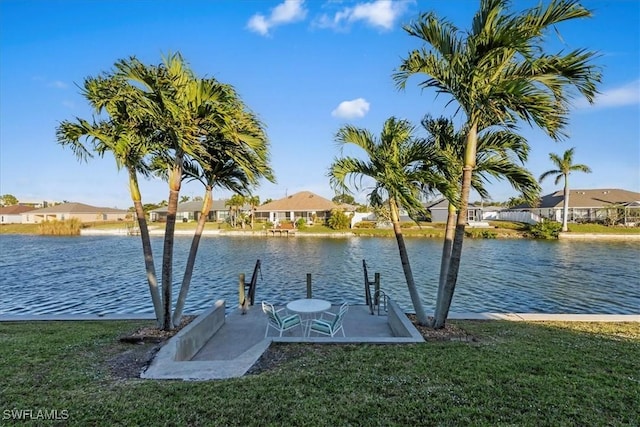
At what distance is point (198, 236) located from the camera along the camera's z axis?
24.9 ft

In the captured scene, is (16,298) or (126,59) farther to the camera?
(16,298)

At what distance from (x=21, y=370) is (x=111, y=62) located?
515cm

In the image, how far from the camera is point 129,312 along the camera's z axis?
470 inches

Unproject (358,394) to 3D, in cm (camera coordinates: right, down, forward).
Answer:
(42, 195, 368)

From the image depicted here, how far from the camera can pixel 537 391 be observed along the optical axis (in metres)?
3.71

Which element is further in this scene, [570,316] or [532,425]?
[570,316]

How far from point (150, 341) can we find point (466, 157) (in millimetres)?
6759

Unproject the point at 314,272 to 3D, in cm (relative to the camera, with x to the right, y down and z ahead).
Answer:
(-32, 339, 1958)

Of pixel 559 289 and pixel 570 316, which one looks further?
pixel 559 289

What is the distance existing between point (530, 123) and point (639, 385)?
3.96 metres

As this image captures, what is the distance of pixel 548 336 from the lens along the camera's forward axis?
645 cm

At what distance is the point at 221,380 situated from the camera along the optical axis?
4.21 metres

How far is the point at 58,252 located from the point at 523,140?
35123 millimetres

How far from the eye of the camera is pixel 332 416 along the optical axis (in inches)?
127

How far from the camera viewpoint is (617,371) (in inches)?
172

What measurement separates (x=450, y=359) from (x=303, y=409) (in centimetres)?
245

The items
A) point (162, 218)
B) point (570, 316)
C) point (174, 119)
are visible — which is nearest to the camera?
point (174, 119)

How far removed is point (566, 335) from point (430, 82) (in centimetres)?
554

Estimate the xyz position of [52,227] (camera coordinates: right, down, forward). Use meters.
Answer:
(-37.97, 1.99, 48.38)

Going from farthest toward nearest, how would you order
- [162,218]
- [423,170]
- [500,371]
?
1. [162,218]
2. [423,170]
3. [500,371]

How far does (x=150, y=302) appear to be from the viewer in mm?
13359

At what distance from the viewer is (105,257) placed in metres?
26.4
